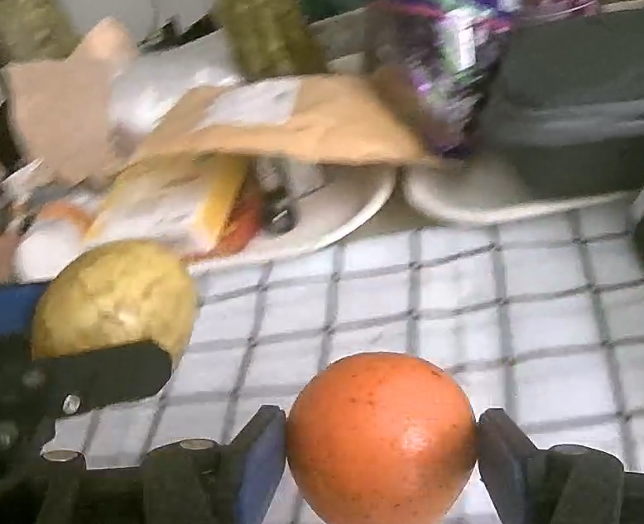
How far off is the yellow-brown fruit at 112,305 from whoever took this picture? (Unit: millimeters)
185 mm

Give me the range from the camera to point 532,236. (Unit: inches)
12.9 in

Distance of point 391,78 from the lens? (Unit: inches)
15.4 in

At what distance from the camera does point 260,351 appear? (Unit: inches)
13.2 in

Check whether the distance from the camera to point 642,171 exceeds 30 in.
no

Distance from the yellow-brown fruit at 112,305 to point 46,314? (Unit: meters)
0.024 m

